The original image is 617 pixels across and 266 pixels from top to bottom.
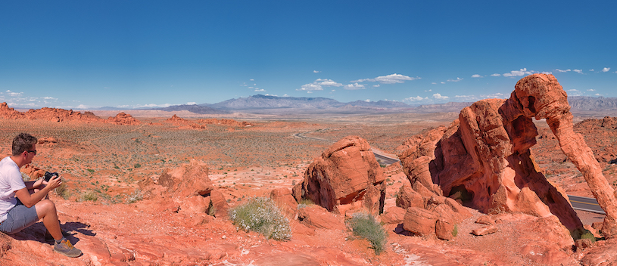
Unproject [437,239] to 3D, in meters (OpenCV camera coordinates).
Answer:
(4.03, 3.34, 12.37)

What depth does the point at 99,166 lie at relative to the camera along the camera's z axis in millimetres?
30386

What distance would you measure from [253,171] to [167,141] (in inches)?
1251

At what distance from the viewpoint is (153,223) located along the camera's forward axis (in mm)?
8889

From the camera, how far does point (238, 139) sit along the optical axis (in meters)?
69.6

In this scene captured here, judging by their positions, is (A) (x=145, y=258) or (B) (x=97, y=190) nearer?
(A) (x=145, y=258)

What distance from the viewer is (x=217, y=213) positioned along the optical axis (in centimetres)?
1209

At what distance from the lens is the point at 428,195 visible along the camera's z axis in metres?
16.6

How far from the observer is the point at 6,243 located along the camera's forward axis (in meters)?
4.82

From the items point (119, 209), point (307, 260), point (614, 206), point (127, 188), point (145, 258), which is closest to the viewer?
point (145, 258)

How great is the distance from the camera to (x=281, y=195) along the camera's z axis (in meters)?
17.6

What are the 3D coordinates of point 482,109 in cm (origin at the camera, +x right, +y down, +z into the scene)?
(664, -91, 1506)

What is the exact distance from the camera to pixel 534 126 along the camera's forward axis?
47.5ft

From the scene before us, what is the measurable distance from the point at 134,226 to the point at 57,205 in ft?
7.54

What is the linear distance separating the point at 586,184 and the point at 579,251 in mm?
21037

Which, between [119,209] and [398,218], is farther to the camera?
[398,218]

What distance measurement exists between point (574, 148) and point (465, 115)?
4.00 meters

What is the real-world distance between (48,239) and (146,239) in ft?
6.05

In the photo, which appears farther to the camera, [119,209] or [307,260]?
[119,209]

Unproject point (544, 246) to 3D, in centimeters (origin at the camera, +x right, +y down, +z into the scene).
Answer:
(642, 310, 1077)

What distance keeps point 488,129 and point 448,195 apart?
409 cm

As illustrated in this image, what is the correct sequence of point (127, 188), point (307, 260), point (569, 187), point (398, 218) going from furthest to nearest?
point (569, 187) → point (127, 188) → point (398, 218) → point (307, 260)

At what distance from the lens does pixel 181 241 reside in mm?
7671
